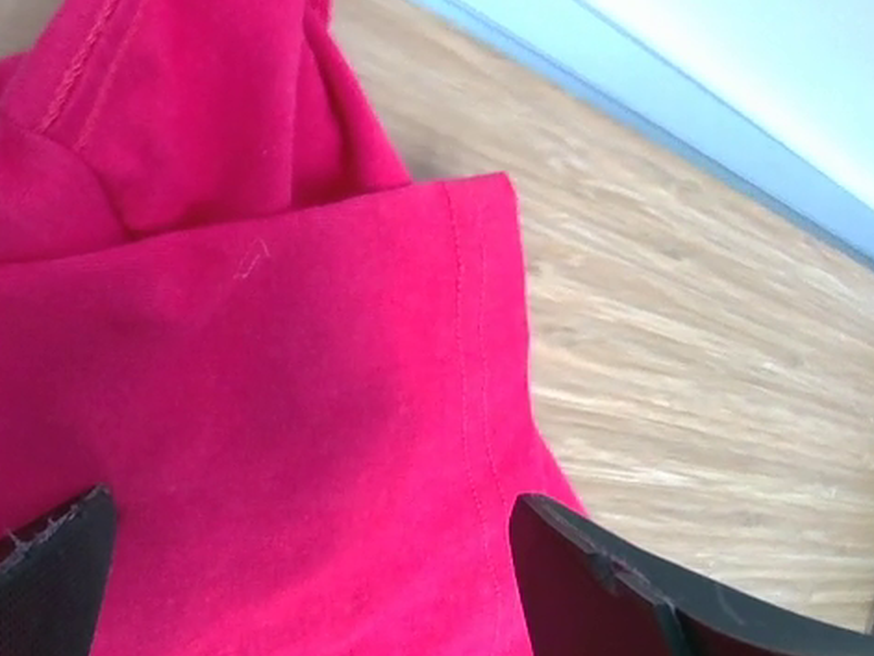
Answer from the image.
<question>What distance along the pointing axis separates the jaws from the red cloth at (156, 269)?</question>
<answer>The red cloth at (156, 269) lies ahead of the gripper tips, along the gripper axis, by 2.6 cm.</answer>
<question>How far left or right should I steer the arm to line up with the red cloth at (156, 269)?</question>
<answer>Measured left/right from the fingertips, the red cloth at (156, 269) sits 3.0 cm to the left.</answer>
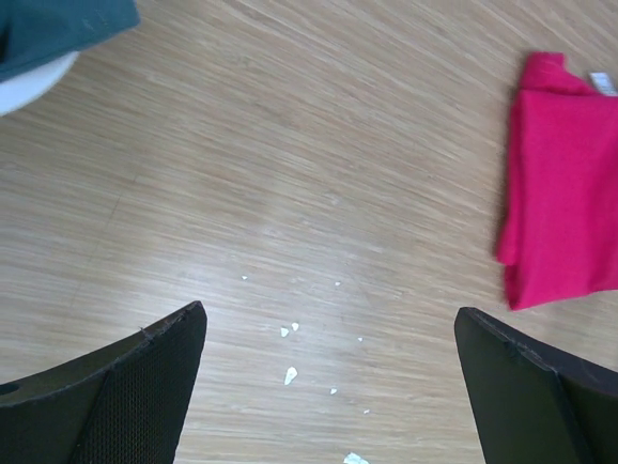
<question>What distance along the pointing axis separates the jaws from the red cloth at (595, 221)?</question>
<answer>The red cloth at (595, 221) lies ahead of the gripper tips, along the gripper axis, by 23.9 cm.</answer>
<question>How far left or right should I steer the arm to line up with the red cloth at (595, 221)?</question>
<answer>Measured left/right from the fingertips, the red cloth at (595, 221) sits 28.1 cm to the right.</answer>
